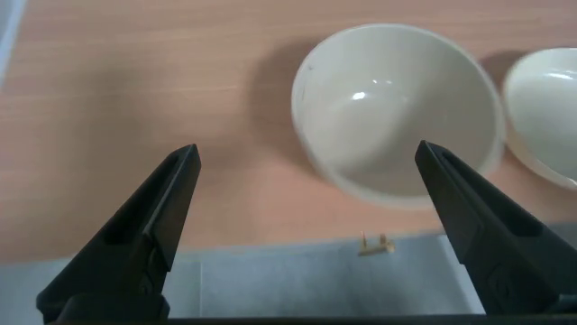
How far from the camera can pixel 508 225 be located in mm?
81

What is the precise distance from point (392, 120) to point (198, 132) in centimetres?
16.3

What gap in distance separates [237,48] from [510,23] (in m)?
0.283

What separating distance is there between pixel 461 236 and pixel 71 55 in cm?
33.1

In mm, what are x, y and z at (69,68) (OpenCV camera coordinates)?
(-195, -88, 262)

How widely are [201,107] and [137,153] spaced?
0.208 feet

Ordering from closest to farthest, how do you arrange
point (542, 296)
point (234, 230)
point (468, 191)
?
point (542, 296) < point (468, 191) < point (234, 230)

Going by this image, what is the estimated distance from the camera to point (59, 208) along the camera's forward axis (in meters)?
0.216

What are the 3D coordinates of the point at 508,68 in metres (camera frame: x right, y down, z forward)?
(0.212, -0.094, 0.280)

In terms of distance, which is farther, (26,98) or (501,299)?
(26,98)

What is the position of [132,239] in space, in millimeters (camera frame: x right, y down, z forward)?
(-42, 20, 80)

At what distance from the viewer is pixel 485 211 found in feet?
0.275

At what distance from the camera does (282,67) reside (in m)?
0.270

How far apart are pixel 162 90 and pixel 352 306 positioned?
844 millimetres

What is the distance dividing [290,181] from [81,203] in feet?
0.516

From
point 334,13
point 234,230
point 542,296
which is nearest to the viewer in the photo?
point 542,296

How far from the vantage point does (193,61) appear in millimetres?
270

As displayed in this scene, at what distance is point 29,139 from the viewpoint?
0.771ft

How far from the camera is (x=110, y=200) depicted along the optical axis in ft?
0.721

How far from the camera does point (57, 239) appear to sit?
8.19 inches

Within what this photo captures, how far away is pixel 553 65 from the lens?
274 millimetres

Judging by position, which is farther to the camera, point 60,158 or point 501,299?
point 60,158

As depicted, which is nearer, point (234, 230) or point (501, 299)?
point (501, 299)
